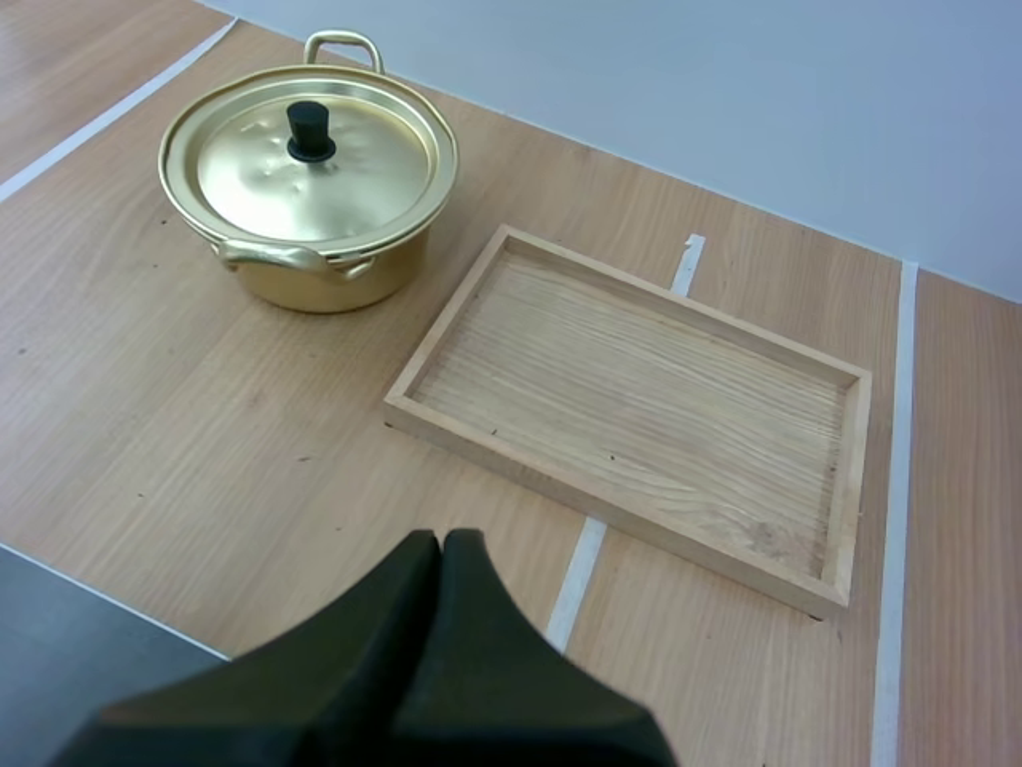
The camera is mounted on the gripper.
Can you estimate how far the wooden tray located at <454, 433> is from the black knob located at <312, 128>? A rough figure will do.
around 19 cm
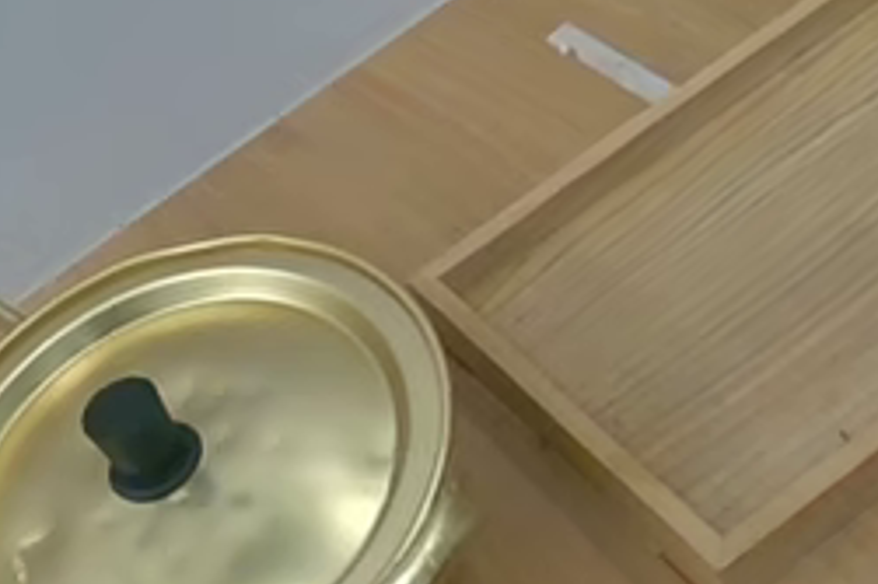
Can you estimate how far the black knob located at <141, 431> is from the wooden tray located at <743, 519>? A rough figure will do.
around 17 cm
